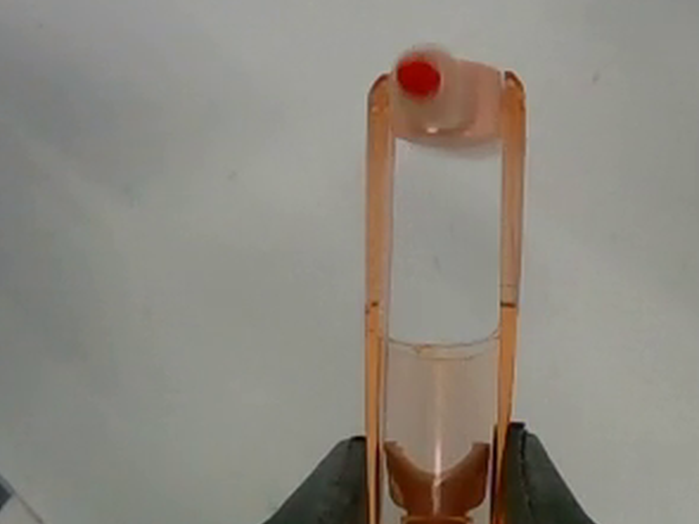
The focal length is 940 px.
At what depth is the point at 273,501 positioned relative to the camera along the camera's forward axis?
0.334 m

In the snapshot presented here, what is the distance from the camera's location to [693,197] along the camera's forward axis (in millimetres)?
267

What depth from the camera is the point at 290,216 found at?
1.105 feet

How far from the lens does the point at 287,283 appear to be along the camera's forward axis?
0.336 metres

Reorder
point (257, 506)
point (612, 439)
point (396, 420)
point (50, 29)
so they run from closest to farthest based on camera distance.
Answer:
point (396, 420) → point (612, 439) → point (257, 506) → point (50, 29)

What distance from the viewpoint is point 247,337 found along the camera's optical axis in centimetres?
34.3

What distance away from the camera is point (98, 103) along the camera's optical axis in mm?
385

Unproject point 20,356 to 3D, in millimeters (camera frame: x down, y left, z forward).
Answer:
(39, 133, 399)

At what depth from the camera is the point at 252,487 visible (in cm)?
33.9

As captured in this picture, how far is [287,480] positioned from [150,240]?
106 mm

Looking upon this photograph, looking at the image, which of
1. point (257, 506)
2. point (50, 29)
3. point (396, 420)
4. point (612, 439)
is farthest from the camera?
point (50, 29)

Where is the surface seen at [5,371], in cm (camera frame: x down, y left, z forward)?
(4.6, 14.0, 40.3)

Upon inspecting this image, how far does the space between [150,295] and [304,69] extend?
10.3 centimetres

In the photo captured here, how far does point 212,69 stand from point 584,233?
0.507 ft

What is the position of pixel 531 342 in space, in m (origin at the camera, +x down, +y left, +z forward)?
(0.025, -0.057, 0.289)

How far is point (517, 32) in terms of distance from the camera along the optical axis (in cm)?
29.8

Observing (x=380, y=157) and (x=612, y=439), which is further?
(x=612, y=439)

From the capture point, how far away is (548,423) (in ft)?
0.934

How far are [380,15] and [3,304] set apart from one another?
0.199 m

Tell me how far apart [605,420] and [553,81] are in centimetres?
10.6

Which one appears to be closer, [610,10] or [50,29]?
[610,10]

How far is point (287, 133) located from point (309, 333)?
0.231ft

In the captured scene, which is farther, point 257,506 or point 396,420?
point 257,506
